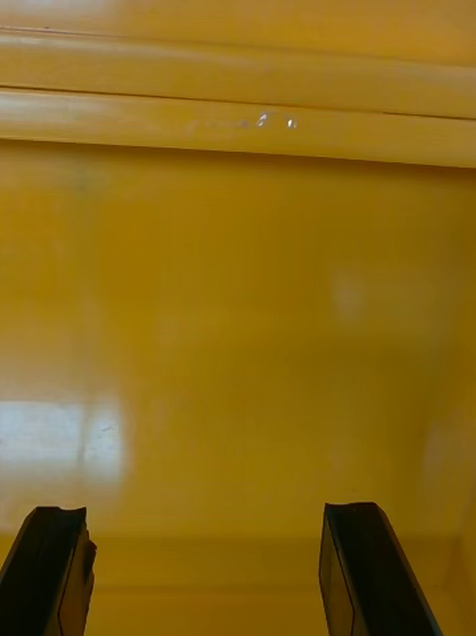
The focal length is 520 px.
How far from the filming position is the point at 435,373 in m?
0.282

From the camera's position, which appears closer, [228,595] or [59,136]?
[59,136]

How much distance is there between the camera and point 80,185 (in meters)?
0.224

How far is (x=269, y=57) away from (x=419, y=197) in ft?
0.383

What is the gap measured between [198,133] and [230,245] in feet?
0.282

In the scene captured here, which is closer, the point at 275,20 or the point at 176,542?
the point at 275,20

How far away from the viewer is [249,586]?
13.19 inches

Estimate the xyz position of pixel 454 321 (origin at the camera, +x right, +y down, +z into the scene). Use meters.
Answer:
(0.109, 0.001, 0.269)

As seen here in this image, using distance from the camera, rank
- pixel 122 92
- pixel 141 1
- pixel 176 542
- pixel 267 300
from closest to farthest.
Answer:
pixel 122 92 < pixel 141 1 < pixel 267 300 < pixel 176 542

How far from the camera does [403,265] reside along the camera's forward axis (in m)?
0.254

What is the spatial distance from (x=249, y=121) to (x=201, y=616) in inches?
11.53

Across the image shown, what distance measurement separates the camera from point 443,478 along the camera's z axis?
0.313 metres

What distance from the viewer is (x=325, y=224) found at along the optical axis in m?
0.242

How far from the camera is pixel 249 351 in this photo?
266mm

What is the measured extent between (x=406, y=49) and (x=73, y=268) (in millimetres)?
174

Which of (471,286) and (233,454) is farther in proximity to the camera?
(233,454)

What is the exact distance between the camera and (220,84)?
154mm

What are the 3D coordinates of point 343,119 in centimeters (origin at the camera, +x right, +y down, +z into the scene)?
(3.3, -6.3, 16.2)

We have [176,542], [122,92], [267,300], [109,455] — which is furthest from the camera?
[176,542]

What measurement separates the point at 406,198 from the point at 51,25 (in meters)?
0.170

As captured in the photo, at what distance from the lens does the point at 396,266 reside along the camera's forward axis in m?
0.254

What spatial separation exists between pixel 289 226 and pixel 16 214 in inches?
4.87

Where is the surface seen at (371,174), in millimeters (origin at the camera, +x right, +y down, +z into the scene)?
(60, -64, 234)
